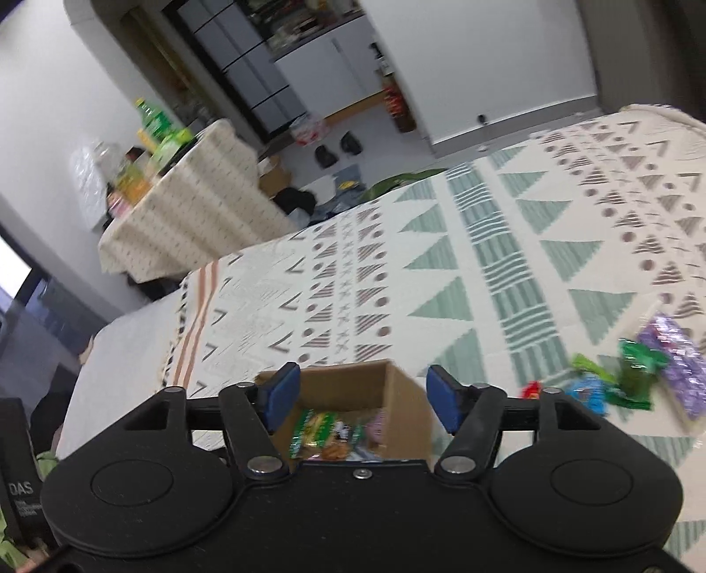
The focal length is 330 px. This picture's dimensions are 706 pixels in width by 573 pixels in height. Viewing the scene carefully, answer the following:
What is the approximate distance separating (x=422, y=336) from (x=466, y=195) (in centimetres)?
25.0

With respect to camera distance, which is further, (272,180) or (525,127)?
(272,180)

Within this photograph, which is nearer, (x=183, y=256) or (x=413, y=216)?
(x=413, y=216)

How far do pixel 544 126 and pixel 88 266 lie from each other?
2309mm

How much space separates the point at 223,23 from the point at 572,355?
3401 mm

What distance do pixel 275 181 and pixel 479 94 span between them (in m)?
1.299

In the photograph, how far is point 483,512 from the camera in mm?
43

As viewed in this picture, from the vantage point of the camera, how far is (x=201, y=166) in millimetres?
753

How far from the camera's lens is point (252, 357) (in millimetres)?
496

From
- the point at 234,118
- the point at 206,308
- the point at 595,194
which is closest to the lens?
the point at 595,194

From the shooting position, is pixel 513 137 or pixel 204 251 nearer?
pixel 204 251

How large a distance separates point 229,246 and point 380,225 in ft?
1.702

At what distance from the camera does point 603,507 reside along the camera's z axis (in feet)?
0.116

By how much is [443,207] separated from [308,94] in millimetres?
2346

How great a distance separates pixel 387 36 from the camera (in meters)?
1.031

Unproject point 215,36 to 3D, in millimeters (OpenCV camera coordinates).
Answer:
(-1358, -2357, 2147)

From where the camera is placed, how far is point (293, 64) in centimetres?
206.0

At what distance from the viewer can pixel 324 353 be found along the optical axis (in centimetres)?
43.2

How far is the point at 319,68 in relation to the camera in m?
2.098

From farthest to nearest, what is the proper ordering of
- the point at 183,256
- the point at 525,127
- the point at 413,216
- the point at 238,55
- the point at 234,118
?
the point at 234,118 → the point at 238,55 → the point at 525,127 → the point at 183,256 → the point at 413,216

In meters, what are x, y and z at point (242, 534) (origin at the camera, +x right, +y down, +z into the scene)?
(-0.019, 0.038, 0.038)

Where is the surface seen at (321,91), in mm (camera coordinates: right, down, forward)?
(-326, -1573, 2251)

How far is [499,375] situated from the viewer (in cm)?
29.3
